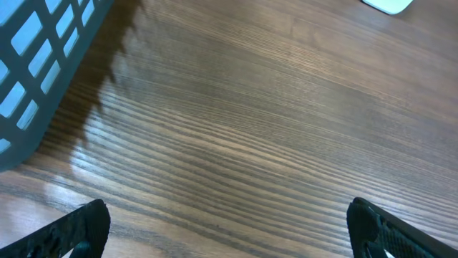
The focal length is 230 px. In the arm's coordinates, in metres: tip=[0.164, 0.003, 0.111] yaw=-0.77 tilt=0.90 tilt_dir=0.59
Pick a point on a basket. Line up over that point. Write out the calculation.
Basket: at (48, 27)
Where the gripper would land: (191, 223)
Gap right in the image ≈ -0.114 m
Gap up in the image ≈ 0.114 m
Image right, in the arm's axes = (cos(yaw), sin(yaw)) = (cos(-0.77), sin(-0.77)) = (0.718, -0.696)
Image up, in the arm's axes = (-sin(yaw), cos(yaw)) = (0.696, 0.718)
Move = gap right × image right + gap up × image up = -0.114 × (0.718, -0.696) + 0.114 × (0.696, 0.718) = (-0.003, 0.161) m
Goal = tip + move = (0.164, 0.003) + (-0.003, 0.161) = (0.161, 0.164) m
Distance to move = √((-0.003)² + 0.161²) = 0.161 m
Already lined up (within 0.02 m)? 0.161 ≥ 0.02, so no
